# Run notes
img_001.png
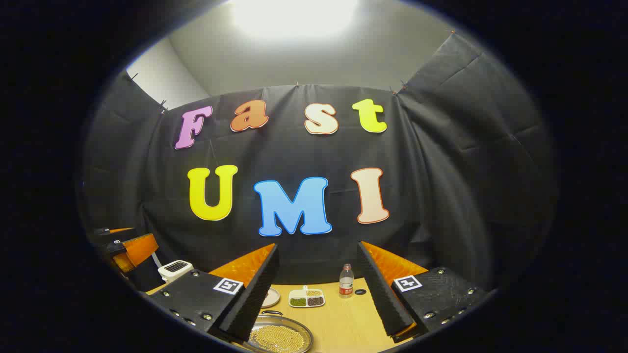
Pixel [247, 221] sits 71.9 centimeters from the camera.
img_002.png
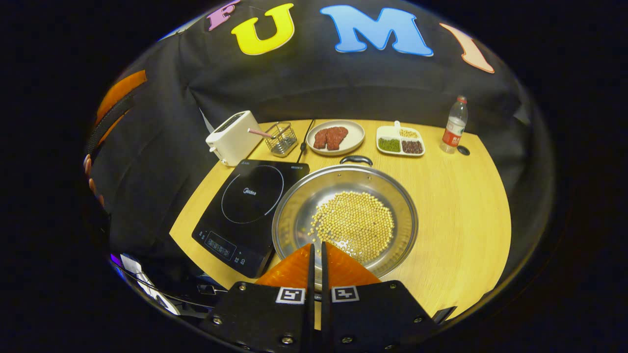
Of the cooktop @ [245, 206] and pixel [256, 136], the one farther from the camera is pixel [256, 136].
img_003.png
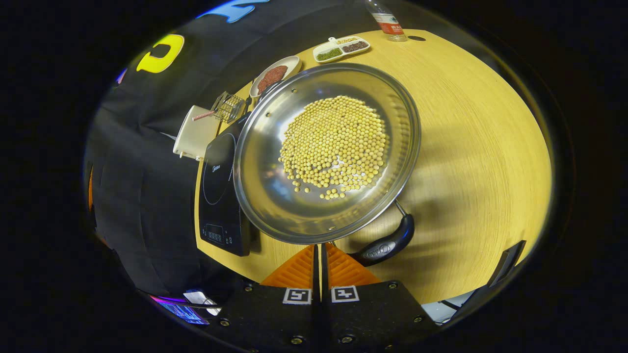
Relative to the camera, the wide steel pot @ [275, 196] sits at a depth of 23.0 centimeters.
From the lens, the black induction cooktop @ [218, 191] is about 31.7 centimeters away.
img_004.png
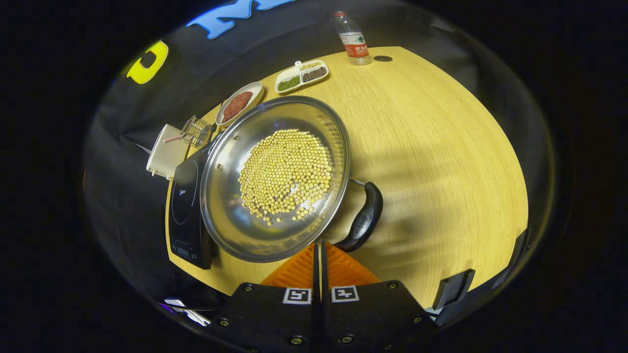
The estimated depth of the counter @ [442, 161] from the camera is 18.5 centimeters.
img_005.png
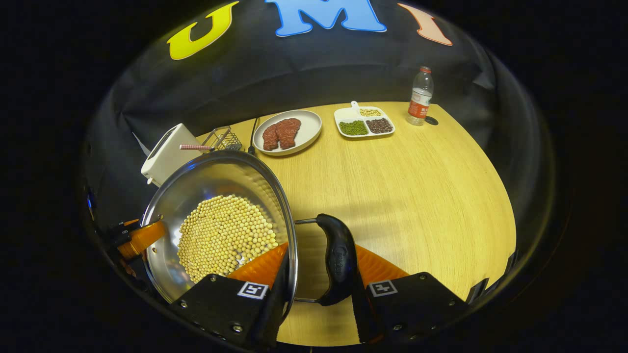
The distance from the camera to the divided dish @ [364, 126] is 41.2 centimeters.
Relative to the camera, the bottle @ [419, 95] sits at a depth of 31.0 centimeters.
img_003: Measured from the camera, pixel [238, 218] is 25.6 centimeters away.
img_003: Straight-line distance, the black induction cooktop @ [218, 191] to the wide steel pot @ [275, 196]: 18.5 centimeters.
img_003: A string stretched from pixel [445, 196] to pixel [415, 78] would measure 24.8 centimeters.
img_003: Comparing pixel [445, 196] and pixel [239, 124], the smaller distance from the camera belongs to pixel [445, 196].
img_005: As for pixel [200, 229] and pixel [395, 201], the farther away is pixel [395, 201].
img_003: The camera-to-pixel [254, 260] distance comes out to 28.7 centimeters.
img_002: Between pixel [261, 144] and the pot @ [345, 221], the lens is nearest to the pot @ [345, 221].
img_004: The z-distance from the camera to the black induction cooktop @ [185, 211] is 28.6 centimeters.
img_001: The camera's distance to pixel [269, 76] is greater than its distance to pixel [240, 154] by 95.9 centimeters.
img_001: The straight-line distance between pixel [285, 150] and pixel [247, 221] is 45.5 centimeters.
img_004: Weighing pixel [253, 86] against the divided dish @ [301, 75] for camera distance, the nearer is the divided dish @ [301, 75].
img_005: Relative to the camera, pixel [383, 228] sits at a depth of 25.7 centimeters.
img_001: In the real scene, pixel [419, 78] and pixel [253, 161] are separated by 135.5 centimeters, point to point.
